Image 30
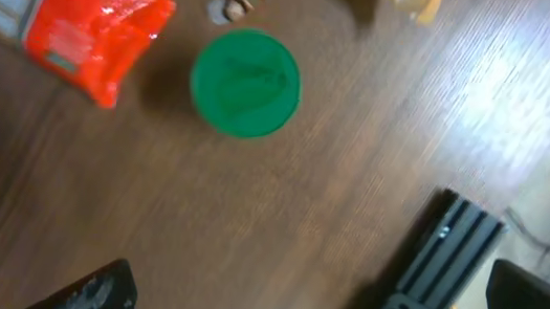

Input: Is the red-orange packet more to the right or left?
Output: left
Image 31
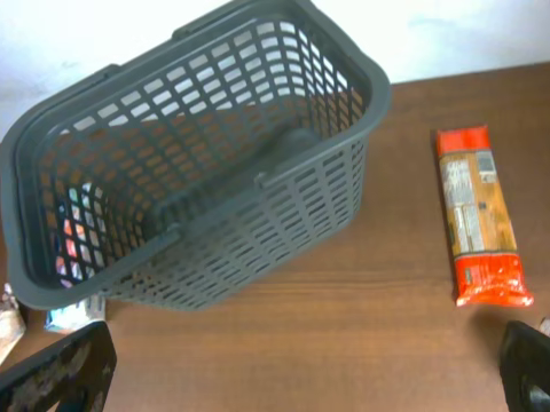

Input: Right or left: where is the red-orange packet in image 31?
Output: right
